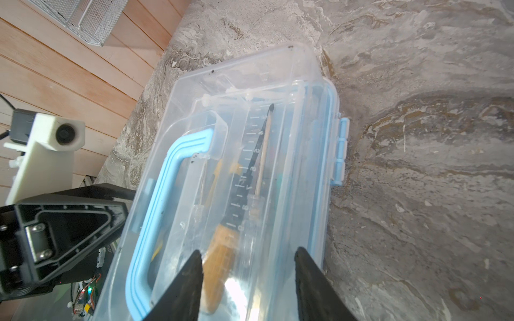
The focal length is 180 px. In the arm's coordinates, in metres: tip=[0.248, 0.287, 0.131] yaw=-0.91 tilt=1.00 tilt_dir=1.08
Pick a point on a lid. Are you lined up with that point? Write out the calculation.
Lid: at (213, 149)
Going straight down, the gripper lands at: (263, 256)
Gap right in the image ≈ -0.038 m
Gap up in the image ≈ 0.075 m
Image right, in the arm's axes = (cos(yaw), sin(yaw)) = (cos(-0.91), sin(-0.91)) = (0.614, -0.790)
Image up, in the arm's axes = (-sin(yaw), cos(yaw)) = (0.790, 0.614)
Move = gap right × image right + gap up × image up = -0.038 × (0.614, -0.790) + 0.075 × (0.790, 0.614) = (0.036, 0.076) m
Target = tip + move = (0.248, 0.287) + (0.036, 0.076) = (0.284, 0.363) m
Length of the move = √(0.036² + 0.076²) = 0.084 m
Lined up (within 0.02 m)? 0.084 ≥ 0.02, so no
